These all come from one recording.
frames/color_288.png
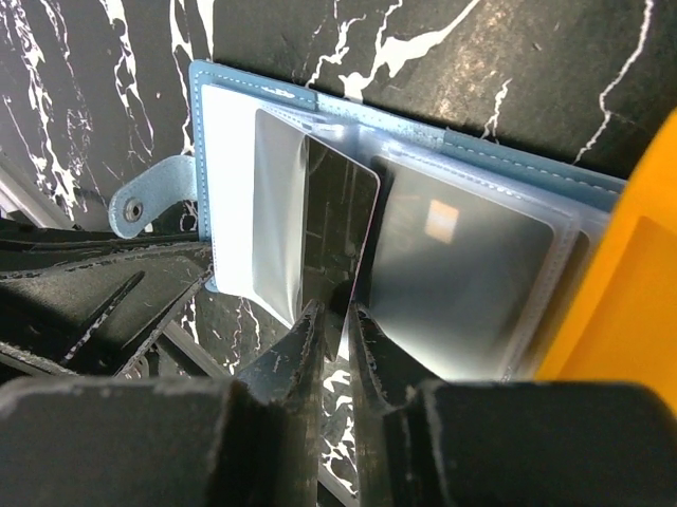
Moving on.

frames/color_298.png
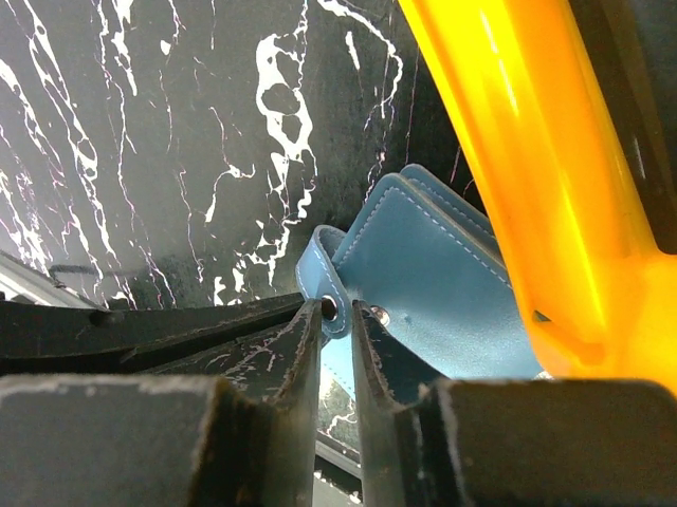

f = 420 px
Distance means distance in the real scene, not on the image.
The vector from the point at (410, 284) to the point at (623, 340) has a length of 6 cm.
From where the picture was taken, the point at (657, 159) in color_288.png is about 7 cm away.
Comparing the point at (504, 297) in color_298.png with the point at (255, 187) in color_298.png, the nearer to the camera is the point at (504, 297) in color_298.png.
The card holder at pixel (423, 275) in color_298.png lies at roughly 13 cm from the camera.
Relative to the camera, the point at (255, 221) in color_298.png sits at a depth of 19 cm.
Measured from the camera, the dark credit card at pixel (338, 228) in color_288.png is 13 cm away.
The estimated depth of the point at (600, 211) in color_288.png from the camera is 9 cm.
